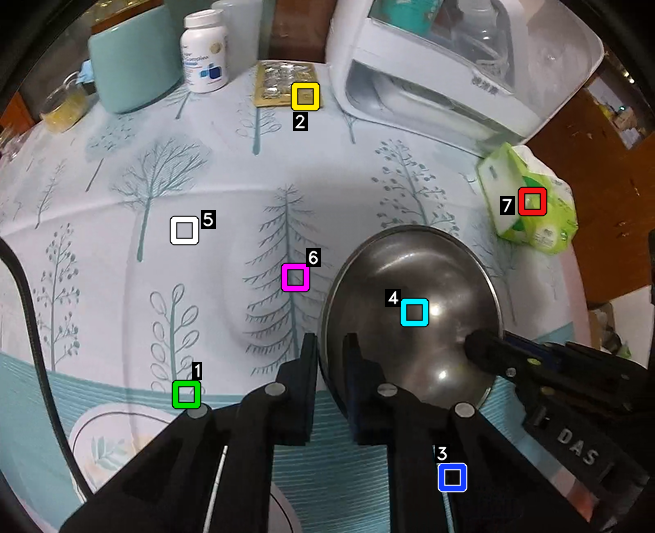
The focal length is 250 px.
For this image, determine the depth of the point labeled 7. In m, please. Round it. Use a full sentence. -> The distance between the camera and the point labeled 7 comes out to 0.18 meters.
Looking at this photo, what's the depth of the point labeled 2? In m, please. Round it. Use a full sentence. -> The estimated depth of the point labeled 2 from the camera is 0.22 meters.
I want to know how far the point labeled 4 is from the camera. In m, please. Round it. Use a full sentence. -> Along the camera's viewing axis, the point labeled 4 is 0.14 meters out.
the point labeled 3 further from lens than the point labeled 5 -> No
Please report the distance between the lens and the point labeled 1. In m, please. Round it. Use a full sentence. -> In this image, the depth of the point labeled 1 is roughly 0.13 meters.
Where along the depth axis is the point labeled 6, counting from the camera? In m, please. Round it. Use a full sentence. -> The distance from the camera to the point labeled 6 is 0.16 meters.
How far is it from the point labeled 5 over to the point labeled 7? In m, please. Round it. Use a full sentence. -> Measured point to point, the point labeled 5 and the point labeled 7 are 0.31 meters apart.
